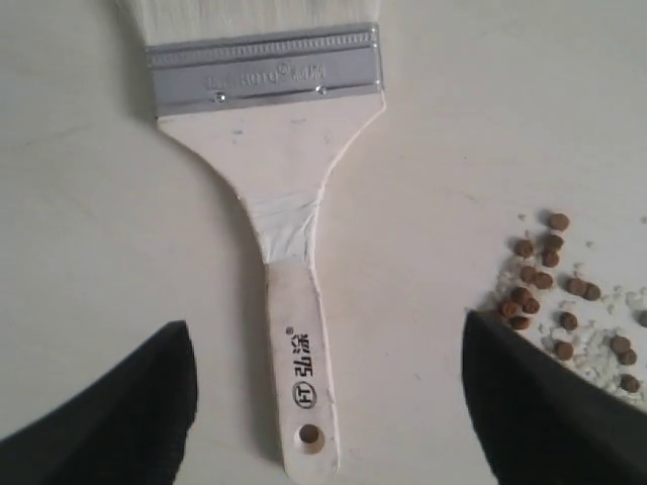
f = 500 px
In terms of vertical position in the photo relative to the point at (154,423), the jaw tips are further up.
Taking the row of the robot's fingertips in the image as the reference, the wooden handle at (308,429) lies below it.
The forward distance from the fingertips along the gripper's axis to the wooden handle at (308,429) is 71 millimetres.
